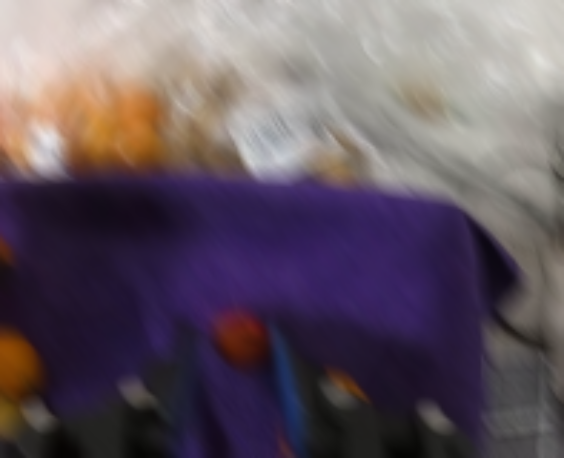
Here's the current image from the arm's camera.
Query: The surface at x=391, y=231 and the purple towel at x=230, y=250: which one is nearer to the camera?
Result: the surface at x=391, y=231
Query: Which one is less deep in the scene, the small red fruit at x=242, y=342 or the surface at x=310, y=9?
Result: the small red fruit at x=242, y=342
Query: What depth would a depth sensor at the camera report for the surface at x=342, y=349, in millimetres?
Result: 131 millimeters
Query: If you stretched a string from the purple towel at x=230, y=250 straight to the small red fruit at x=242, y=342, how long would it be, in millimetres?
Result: 49 millimeters
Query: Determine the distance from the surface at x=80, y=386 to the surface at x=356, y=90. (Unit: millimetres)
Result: 210 millimeters
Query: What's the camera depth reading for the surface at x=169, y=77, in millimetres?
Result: 198 millimeters
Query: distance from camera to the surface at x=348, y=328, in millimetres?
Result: 135 millimeters
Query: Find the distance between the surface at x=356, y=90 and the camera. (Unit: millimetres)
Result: 165 millimeters
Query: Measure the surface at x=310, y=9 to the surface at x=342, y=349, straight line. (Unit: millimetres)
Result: 179 millimeters
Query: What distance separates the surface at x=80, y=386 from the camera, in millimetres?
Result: 121 millimeters
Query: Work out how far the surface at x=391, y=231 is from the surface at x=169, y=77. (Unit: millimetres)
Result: 174 millimeters
